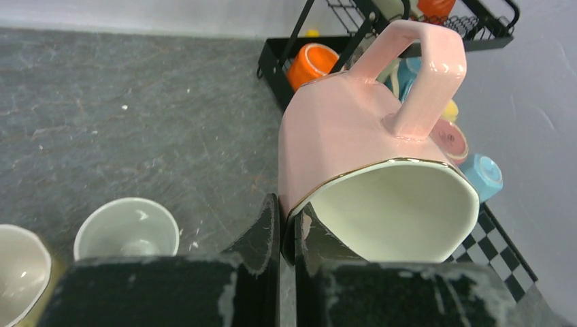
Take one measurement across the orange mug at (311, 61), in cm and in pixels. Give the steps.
True size ≈ 8.4 cm
Opposite edges: (286, 74), (333, 51)
Apparent size = √((333 − 286)² + (74 − 51)²) = 52 px
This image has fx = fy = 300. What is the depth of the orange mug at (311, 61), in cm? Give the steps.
Depth = focal length × true size / apparent size = 300 × 8.4 / 52 = 48.5 cm
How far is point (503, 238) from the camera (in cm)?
53.3
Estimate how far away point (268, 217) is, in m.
0.11
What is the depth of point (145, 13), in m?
0.49
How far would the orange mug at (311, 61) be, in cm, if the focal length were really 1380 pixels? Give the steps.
Depth = focal length × true size / apparent size = 1380 × 8.4 / 52 = 222.9 cm
